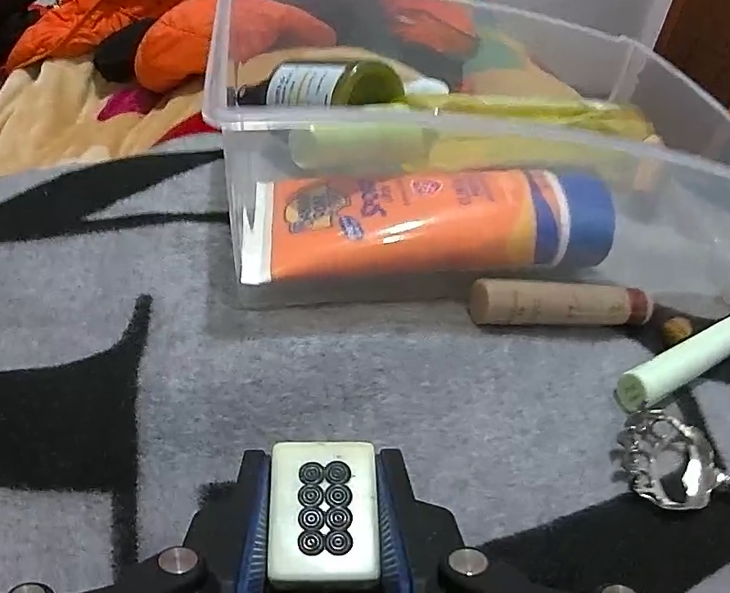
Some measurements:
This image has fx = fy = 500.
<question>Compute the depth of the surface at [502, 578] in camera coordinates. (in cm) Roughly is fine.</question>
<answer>Estimated at 7 centimeters.</answer>
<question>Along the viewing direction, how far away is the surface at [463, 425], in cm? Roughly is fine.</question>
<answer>Approximately 15 centimeters.</answer>
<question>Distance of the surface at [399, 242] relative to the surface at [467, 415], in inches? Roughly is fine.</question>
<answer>That's roughly 2 inches.</answer>
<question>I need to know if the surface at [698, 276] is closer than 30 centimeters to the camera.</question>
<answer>Yes.</answer>
